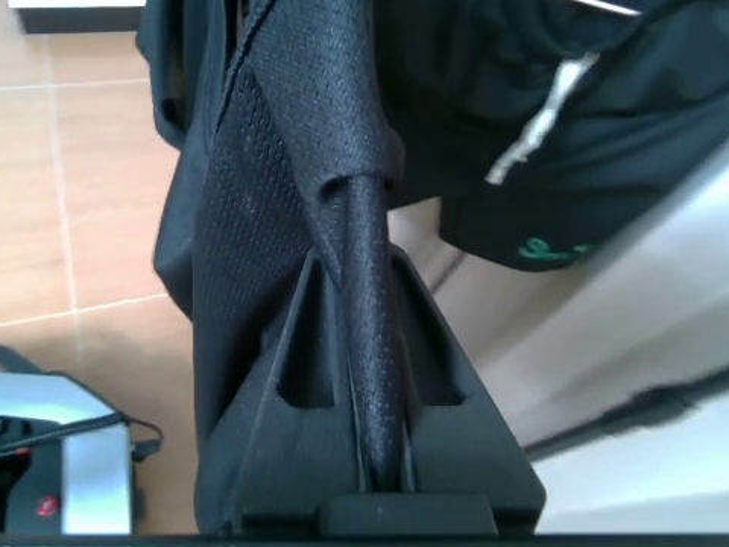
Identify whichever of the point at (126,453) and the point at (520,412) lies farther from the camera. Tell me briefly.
The point at (520,412), I'd say.
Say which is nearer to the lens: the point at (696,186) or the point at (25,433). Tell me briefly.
The point at (696,186) is nearer the lens.
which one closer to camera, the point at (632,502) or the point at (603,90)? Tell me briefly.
That would be the point at (603,90).
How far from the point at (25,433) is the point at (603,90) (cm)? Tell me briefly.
That's roughly 97.5 centimetres.
